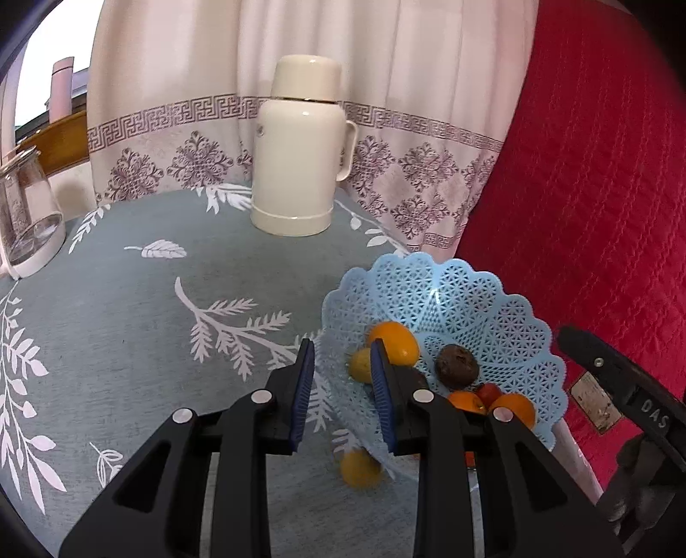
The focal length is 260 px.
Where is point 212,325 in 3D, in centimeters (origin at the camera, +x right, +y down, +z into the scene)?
(-11.5, 4.0, 21.5)

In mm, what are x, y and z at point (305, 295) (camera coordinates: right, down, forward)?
(-36, 14, 268)

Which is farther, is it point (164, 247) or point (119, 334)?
point (164, 247)

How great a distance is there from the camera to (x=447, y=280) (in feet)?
0.845

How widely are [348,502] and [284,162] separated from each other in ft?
1.127

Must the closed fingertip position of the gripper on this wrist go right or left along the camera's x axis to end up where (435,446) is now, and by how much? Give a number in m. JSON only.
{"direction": "right", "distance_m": 0.026}

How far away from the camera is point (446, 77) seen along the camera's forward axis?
51.2 cm

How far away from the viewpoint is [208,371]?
0.595 feet

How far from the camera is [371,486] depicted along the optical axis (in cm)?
13.4

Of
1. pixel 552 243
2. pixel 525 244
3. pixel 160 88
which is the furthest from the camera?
pixel 525 244

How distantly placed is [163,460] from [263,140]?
0.331 meters

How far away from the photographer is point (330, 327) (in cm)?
18.4

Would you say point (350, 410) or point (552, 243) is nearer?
point (350, 410)

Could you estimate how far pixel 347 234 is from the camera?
370 millimetres

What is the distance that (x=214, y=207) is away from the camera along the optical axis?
15.22 inches

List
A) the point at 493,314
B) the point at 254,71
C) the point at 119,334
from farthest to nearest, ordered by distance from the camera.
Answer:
the point at 254,71 > the point at 493,314 > the point at 119,334

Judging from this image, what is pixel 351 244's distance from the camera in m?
0.352

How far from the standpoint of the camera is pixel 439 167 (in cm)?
67.7

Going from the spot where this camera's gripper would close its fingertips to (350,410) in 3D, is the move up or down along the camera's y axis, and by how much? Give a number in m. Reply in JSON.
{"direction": "down", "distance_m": 0.040}

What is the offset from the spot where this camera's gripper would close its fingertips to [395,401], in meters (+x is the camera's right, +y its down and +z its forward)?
(0.018, 0.004, -0.052)

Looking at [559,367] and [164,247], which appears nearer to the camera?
[559,367]

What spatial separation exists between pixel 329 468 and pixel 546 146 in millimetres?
1104

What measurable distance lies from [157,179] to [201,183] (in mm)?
103

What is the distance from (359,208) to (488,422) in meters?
0.436

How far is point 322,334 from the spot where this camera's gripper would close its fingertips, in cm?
4.1

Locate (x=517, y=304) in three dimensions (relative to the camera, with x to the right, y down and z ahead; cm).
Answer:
(17.9, 2.4, 22.1)

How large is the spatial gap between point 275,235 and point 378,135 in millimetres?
356
